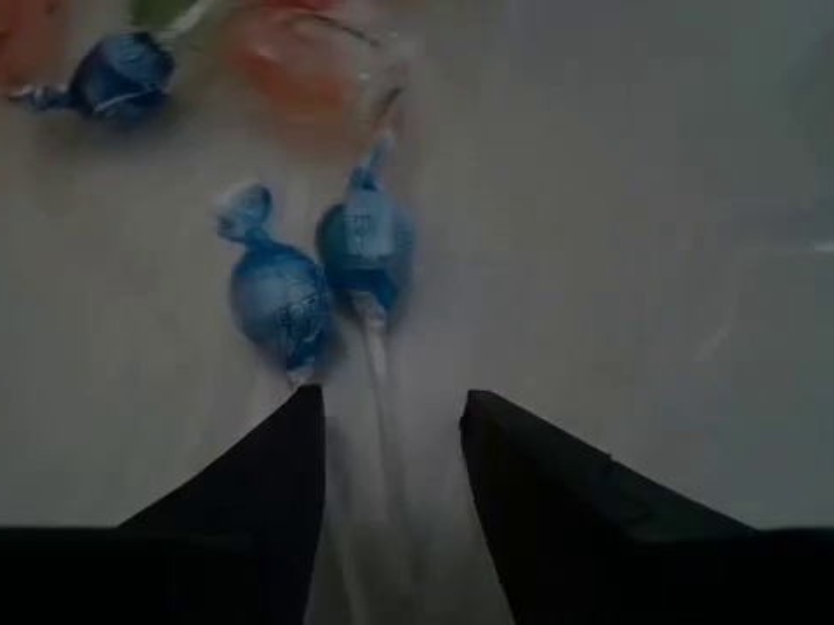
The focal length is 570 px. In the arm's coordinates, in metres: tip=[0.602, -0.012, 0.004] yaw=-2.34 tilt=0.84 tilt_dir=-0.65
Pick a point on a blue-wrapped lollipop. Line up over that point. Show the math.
Blue-wrapped lollipop: pixel (278, 280)
Spot straight below the gripper: (404, 422)
Offset right in the image ≈ -0.022 m
Offset up in the image ≈ 0.024 m
Image right, in the arm's axes = (cos(yaw), sin(yaw)) = (cos(-2.34), sin(-2.34)) = (-0.696, -0.718)
Image up, in the arm's axes = (-sin(yaw), cos(yaw)) = (0.718, -0.696)
Move = offset right * image right + offset up * image up = -0.022 * (-0.696, -0.718) + 0.024 * (0.718, -0.696) = (0.033, -0.001) m
Target = tip + move = (0.602, -0.012) + (0.033, -0.001) = (0.635, -0.013) m
Length of the move = sqrt(0.033^2 + (-0.001)^2) = 0.033 m
Lined up before moving (within 0.02 m)? 0.033 >= 0.02, so no
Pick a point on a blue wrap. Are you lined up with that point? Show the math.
Blue wrap: pixel (364, 235)
Spot straight below the gripper: (404, 422)
Offset right in the image ≈ -0.006 m
Offset up in the image ≈ 0.035 m
Image right, in the arm's axes = (cos(yaw), sin(yaw)) = (cos(-2.34), sin(-2.34)) = (-0.696, -0.718)
Image up, in the arm's axes = (-sin(yaw), cos(yaw)) = (0.718, -0.696)
Move = offset right * image right + offset up * image up = -0.006 * (-0.696, -0.718) + 0.035 * (0.718, -0.696) = (0.029, -0.020) m
Target = tip + move = (0.602, -0.012) + (0.029, -0.020) = (0.631, -0.032) m
Length of the move = sqrt(0.029^2 + (-0.020)^2) = 0.035 m
Lined up (within 0.02 m)? 0.035 >= 0.02, so no
